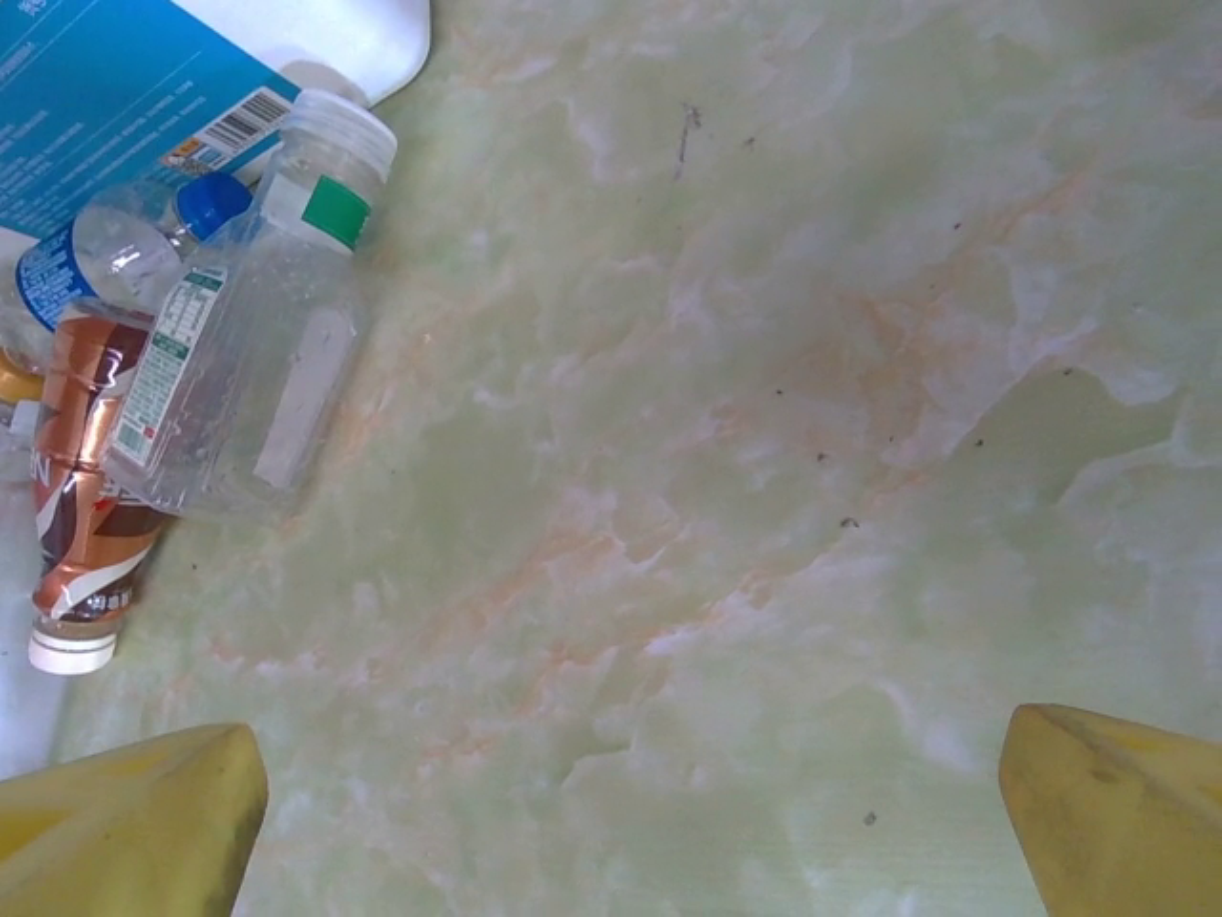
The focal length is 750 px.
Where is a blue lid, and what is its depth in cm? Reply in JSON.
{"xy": [214, 199], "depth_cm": 32.1}
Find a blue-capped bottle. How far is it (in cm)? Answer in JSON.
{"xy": [121, 253], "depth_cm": 32.9}
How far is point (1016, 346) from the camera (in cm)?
18.2
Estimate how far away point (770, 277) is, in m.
0.218
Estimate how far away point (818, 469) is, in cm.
20.1
